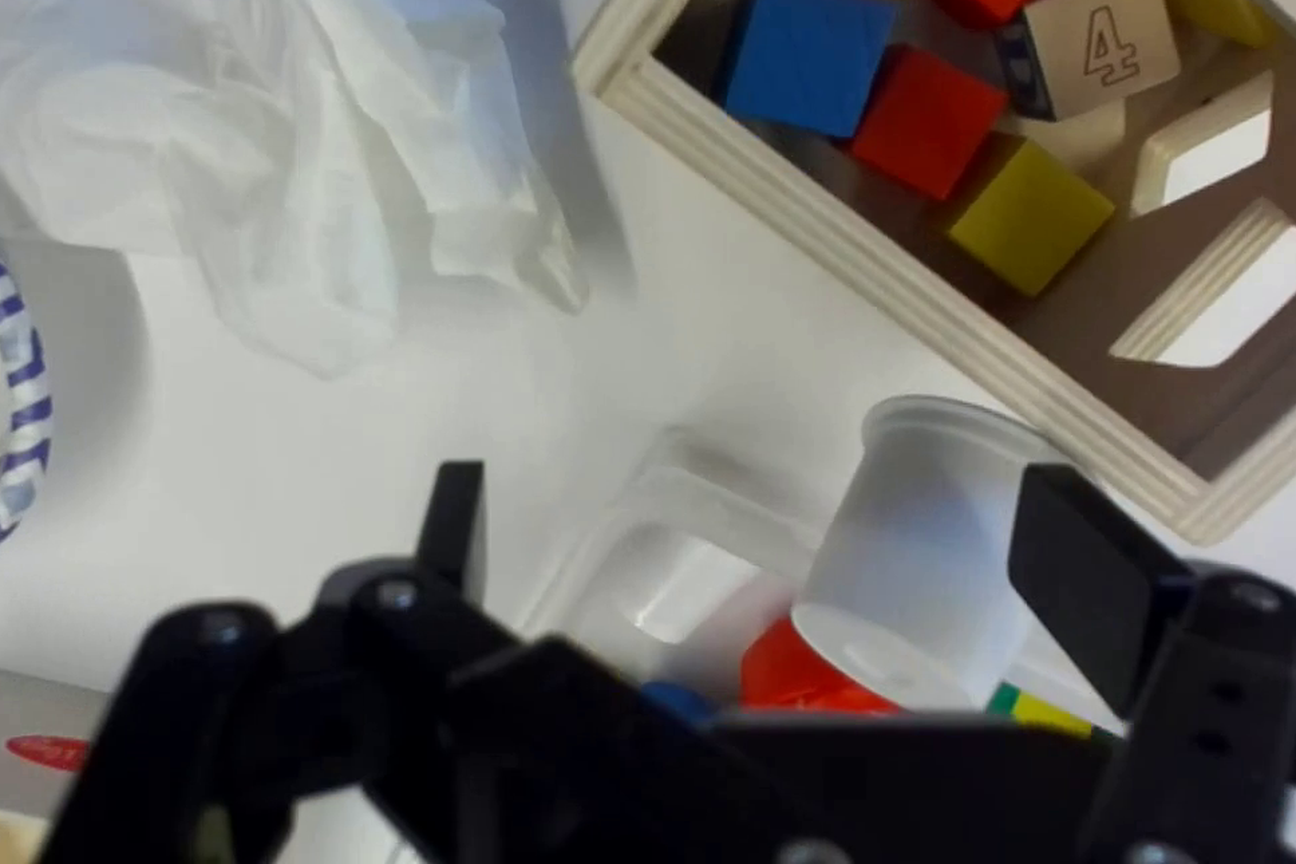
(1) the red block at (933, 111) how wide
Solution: 3.4cm
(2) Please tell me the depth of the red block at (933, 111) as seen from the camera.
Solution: 27.4cm
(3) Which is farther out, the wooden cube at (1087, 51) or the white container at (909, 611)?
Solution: the wooden cube
